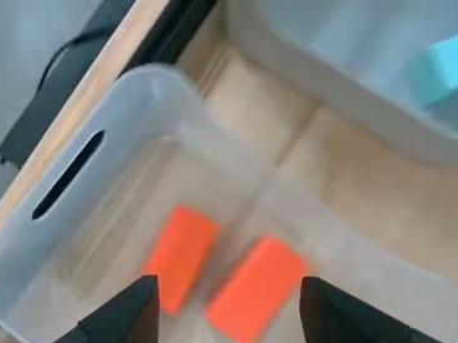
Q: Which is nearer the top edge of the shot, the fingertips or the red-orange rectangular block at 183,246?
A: The red-orange rectangular block at 183,246.
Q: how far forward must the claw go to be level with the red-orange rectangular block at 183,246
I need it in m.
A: Roughly 0.126 m.
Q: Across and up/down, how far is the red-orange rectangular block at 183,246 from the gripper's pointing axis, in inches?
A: 0.9 in to the left and 1.5 in down.
